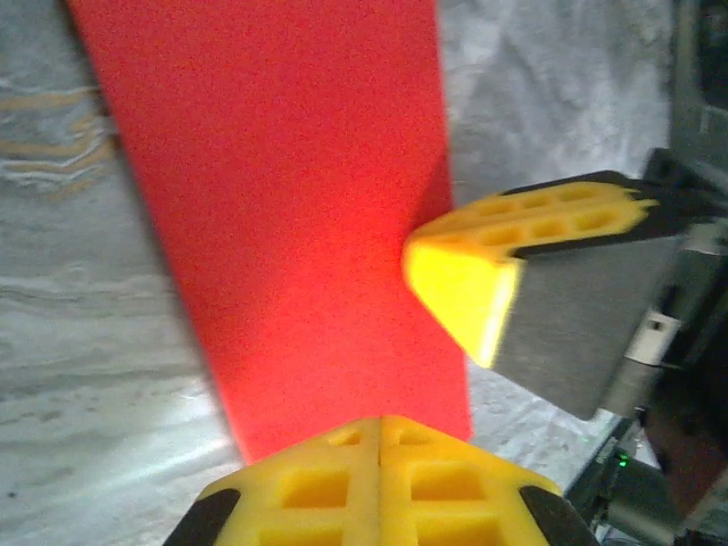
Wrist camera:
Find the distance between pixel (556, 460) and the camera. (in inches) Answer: ~12.1 in
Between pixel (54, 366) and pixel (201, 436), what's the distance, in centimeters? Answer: ~3.7 cm
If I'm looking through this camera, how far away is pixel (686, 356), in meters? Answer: ~0.115 m
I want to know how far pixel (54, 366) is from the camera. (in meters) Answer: ~0.079 m
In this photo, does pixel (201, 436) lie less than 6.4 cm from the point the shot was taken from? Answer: no
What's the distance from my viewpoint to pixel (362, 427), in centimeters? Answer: ~8.4 cm
